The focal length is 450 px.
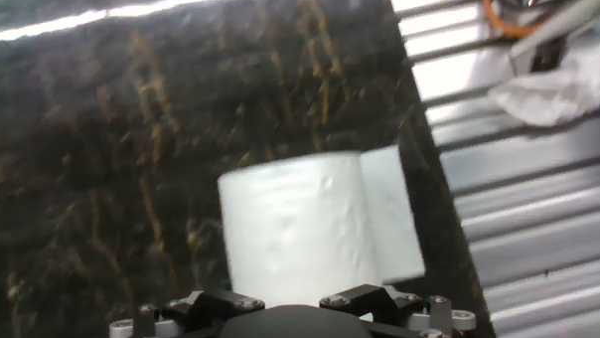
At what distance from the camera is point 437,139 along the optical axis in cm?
37.2

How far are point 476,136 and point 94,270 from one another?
0.33 meters

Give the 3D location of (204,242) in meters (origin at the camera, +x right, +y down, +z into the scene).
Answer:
(-0.076, 0.058, 0.357)

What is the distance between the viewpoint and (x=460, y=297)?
36.2cm

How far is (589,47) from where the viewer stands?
1.162 ft

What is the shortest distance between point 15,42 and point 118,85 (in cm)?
9.2

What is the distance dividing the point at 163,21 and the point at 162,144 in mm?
102

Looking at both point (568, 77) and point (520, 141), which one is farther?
point (520, 141)

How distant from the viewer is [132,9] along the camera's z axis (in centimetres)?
37.1

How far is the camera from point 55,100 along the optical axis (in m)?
0.36

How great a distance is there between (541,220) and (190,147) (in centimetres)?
29.4

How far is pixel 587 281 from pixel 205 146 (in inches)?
13.04

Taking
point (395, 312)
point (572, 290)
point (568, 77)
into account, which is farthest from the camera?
point (572, 290)

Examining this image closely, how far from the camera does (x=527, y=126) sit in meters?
0.38

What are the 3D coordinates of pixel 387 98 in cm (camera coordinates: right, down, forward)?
(7.3, -5.8, 37.2)

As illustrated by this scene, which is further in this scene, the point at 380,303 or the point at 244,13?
the point at 244,13

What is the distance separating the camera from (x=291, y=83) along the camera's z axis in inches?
14.58

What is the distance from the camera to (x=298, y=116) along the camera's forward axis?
0.37 meters

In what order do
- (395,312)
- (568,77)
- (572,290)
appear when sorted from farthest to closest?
(572,290) → (568,77) → (395,312)

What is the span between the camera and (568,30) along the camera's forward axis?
1.041 feet

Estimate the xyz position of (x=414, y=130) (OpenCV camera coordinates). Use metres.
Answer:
(0.095, -0.032, 0.370)

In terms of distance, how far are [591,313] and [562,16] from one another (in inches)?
9.34
